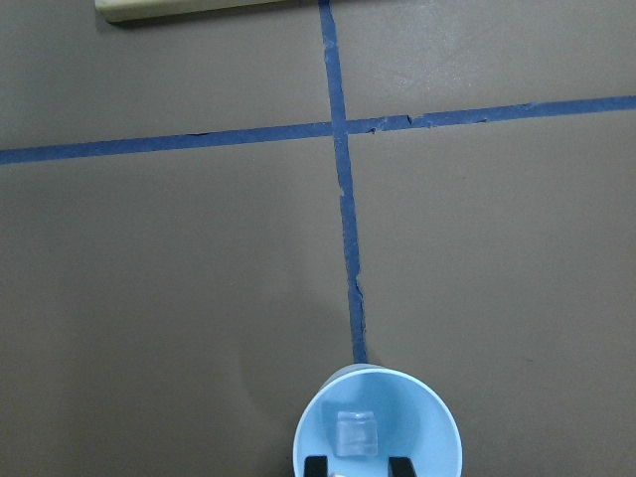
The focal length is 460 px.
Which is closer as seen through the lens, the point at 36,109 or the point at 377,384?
the point at 377,384

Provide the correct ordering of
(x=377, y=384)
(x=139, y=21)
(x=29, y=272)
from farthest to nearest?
(x=139, y=21) → (x=29, y=272) → (x=377, y=384)

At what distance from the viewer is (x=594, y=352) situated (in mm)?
297

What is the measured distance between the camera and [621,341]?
297mm

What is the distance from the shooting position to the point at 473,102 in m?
0.317

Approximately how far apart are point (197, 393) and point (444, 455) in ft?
0.516

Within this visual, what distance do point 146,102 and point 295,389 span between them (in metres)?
0.219

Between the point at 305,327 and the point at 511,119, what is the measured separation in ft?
0.652

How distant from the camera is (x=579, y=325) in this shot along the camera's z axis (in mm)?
299

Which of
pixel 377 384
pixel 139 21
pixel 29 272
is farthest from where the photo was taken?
pixel 139 21

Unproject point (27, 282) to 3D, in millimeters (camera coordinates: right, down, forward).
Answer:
(-194, 30, 305)

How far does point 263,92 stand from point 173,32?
0.259 ft

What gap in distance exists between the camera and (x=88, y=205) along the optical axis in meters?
0.311

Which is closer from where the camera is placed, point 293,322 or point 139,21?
point 293,322

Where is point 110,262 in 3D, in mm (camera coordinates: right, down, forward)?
(-139, 17, 306)

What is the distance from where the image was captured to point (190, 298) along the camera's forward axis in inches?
11.92

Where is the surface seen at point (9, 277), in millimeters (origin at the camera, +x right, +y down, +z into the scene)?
(-207, 27, 305)

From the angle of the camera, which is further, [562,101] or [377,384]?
[562,101]

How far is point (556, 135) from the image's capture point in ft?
1.029

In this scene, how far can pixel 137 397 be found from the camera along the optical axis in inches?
11.64

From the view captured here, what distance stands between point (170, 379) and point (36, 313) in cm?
10.0

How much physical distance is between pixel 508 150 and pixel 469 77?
2.28 inches

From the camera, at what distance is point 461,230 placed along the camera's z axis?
0.307 meters
